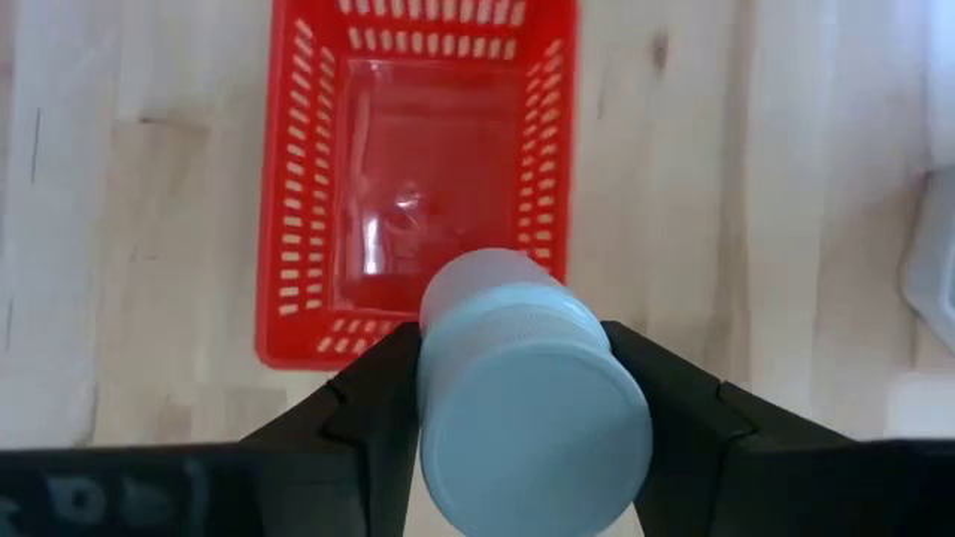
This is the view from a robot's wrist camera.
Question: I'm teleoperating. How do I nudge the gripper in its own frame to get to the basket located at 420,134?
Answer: 1.4 inches left; 1.3 inches up; 5.7 inches forward

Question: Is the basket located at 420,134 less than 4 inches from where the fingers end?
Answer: no

